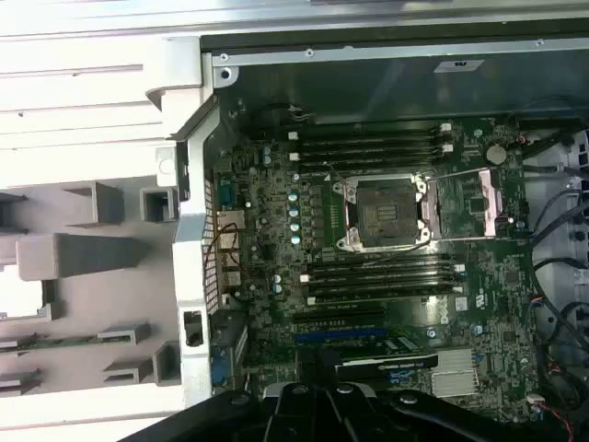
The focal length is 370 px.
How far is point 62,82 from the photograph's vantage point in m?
0.378

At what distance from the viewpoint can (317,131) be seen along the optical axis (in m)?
0.363

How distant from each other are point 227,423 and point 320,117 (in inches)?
11.93

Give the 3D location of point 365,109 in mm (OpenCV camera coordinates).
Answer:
(68, -109, 340)

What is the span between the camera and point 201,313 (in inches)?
8.09

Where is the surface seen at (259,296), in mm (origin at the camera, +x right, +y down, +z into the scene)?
(-33, 69, 356)

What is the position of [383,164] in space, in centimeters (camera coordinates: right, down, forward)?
(9.0, -6.2, 36.2)

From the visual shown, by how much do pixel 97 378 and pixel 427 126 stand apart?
1.362 ft

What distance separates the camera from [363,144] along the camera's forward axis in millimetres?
363

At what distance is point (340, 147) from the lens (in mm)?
362

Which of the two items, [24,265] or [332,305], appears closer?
[24,265]

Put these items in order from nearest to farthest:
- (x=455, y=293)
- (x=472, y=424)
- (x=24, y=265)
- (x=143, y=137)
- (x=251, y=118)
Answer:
(x=472, y=424) < (x=24, y=265) < (x=251, y=118) < (x=455, y=293) < (x=143, y=137)

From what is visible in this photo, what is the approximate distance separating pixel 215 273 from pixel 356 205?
0.492ft

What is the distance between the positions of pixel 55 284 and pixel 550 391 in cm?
50.4

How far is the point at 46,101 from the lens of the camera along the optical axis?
0.377 metres

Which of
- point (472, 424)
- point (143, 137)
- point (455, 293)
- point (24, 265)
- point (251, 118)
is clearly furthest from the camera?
point (143, 137)

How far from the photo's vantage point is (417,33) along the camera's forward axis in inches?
8.43

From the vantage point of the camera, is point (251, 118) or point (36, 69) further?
point (36, 69)

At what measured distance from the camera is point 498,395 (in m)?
0.358

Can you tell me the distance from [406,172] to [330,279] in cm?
13.0

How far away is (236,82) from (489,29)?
0.154 m

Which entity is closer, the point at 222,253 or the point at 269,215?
the point at 222,253

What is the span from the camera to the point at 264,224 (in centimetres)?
35.8
